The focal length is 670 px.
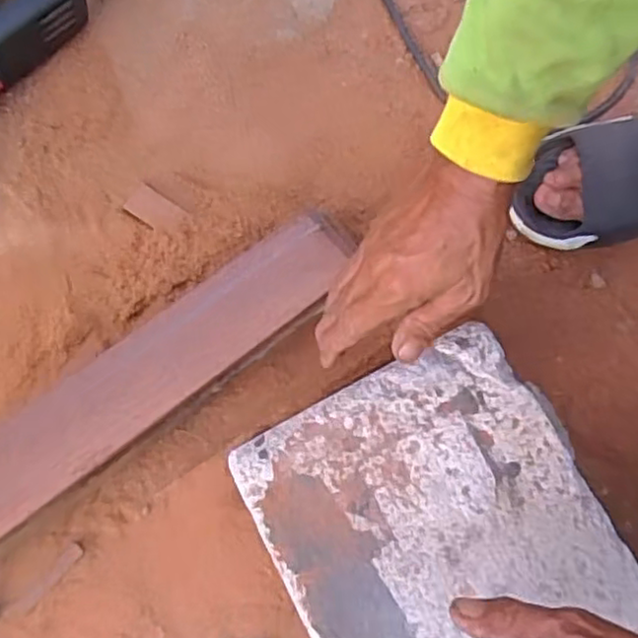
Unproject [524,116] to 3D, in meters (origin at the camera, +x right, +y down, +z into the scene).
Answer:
(0.099, -0.099, 0.324)

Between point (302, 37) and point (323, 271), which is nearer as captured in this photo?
point (323, 271)

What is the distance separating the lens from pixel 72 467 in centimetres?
46.5

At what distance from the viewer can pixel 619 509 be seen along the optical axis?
21.66 inches

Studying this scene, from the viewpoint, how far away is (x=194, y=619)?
518 mm

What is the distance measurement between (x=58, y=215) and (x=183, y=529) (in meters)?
0.277

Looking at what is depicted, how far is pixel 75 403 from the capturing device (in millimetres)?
475

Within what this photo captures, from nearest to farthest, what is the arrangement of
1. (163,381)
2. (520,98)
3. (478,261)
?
1. (520,98)
2. (478,261)
3. (163,381)

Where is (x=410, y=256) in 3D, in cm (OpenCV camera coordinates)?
(5.0, -3.5, 37.4)

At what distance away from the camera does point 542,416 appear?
45.1 centimetres

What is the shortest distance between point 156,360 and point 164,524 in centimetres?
13.2

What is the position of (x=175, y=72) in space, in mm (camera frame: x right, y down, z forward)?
(-138, -236, 608)

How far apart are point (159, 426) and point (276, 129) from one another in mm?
286

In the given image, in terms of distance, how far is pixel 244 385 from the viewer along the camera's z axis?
54.5 centimetres

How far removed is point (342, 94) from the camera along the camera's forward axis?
0.607 m

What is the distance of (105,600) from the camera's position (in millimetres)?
519

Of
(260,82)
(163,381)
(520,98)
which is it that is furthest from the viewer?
(260,82)

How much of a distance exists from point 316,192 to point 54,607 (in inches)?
15.40

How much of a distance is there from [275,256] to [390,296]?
0.155m

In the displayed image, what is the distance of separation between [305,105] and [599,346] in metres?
0.332

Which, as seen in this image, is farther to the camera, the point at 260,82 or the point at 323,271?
the point at 260,82

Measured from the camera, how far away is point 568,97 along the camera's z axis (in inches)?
12.67
